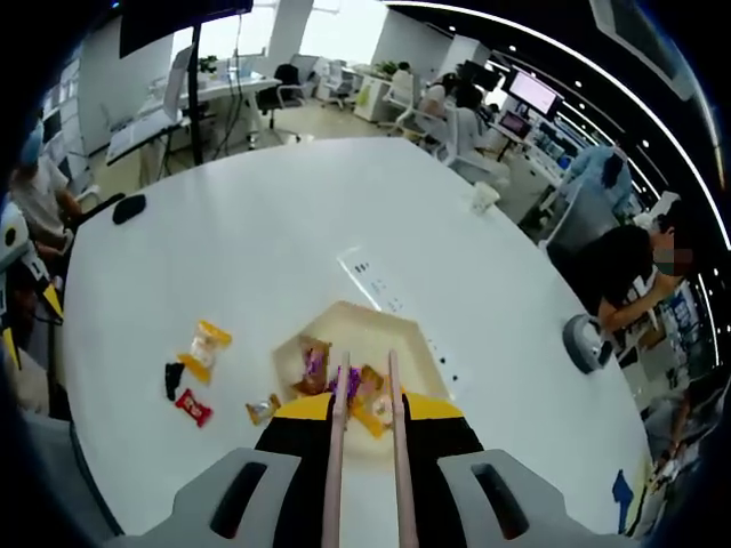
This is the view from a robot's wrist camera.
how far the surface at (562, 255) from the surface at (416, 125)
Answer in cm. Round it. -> 191 cm
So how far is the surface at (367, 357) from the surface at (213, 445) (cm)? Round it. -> 23 cm
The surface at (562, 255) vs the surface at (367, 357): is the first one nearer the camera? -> No
